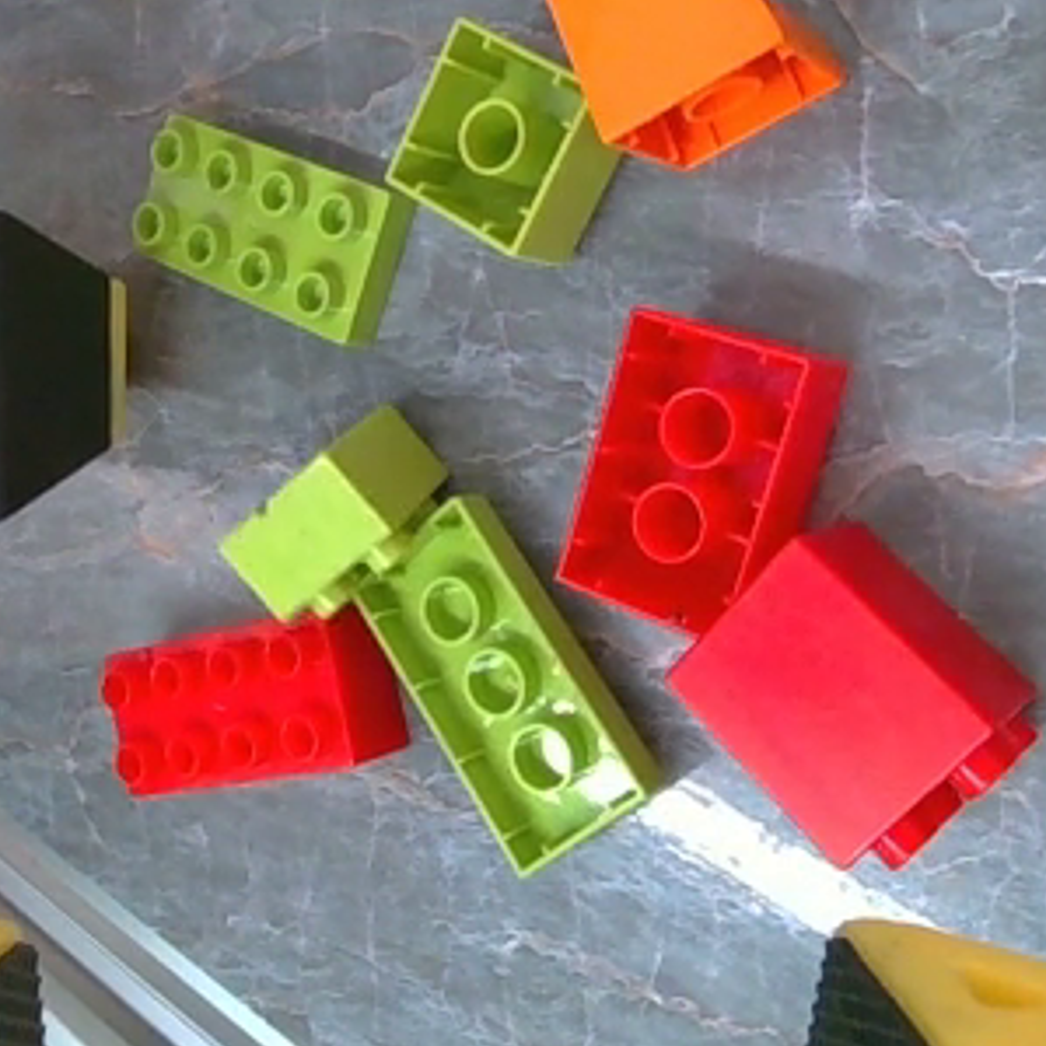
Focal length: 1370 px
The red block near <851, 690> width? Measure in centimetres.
I'd estimate 4.4cm.
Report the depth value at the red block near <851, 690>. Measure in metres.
Looks like 0.195m.
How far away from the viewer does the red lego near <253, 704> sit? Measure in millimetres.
The depth is 276mm.
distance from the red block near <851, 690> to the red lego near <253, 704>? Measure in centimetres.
About 12.6cm apart.
